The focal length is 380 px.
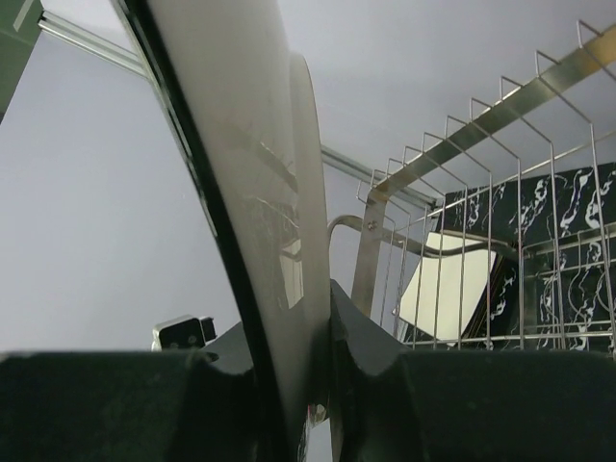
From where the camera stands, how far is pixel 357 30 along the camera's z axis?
1.611 ft

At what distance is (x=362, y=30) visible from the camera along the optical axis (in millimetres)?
488

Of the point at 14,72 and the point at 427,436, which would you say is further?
the point at 14,72

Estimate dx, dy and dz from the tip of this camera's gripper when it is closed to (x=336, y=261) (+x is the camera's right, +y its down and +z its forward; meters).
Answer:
(0.063, 0.046, 0.789)

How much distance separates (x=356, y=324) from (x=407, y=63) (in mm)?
517

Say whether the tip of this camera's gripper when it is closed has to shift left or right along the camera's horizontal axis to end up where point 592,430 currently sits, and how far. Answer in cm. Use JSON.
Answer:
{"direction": "right", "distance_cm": 2.4}

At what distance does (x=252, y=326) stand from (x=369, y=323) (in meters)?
0.04

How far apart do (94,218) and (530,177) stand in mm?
871

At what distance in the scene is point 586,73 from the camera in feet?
0.91

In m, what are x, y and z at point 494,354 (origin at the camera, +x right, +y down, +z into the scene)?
(0.016, 0.011, 0.034)

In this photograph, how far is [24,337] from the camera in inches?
28.23

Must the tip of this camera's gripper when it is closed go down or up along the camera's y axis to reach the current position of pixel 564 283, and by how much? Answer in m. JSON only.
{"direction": "down", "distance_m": 0.058}

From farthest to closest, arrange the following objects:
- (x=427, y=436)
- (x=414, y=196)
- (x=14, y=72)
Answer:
(x=414, y=196)
(x=14, y=72)
(x=427, y=436)

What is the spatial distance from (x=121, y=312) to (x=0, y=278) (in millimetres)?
222

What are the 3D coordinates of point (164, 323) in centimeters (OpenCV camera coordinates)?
(-14.9, 8.9, 37.8)

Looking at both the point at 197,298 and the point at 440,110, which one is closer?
the point at 440,110

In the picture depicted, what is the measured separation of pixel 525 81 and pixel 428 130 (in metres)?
0.20

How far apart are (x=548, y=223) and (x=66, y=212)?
907 mm

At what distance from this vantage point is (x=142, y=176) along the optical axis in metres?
0.79

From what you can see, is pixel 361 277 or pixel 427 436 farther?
pixel 361 277

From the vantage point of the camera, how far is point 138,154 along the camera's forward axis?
2.561 ft

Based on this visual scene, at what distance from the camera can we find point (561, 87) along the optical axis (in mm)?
293

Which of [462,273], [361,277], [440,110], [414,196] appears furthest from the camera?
[414,196]

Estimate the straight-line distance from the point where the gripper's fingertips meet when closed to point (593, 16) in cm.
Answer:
43.0

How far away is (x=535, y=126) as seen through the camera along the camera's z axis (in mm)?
568

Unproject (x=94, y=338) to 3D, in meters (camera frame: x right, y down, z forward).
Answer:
(-0.440, 0.209, 0.758)

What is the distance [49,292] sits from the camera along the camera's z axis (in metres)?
0.73
